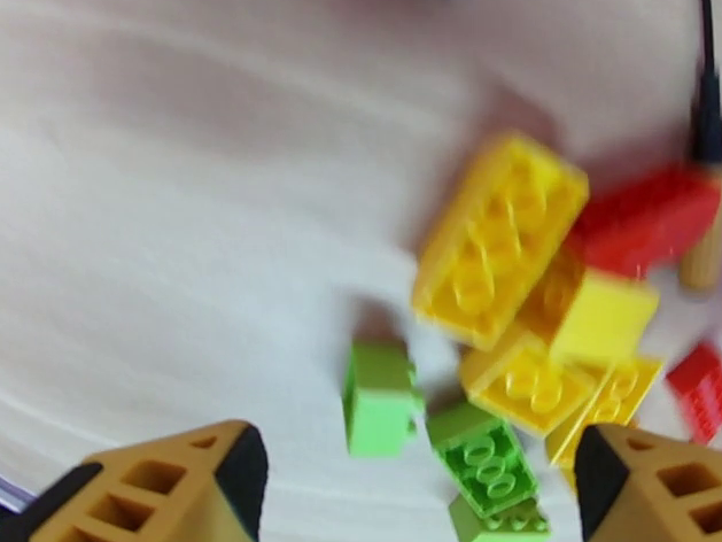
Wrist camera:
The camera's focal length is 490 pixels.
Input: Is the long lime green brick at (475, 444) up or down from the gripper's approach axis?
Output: Down
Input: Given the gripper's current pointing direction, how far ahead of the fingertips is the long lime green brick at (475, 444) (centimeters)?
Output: Approx. 6 cm
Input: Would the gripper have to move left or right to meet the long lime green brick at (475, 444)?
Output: Right
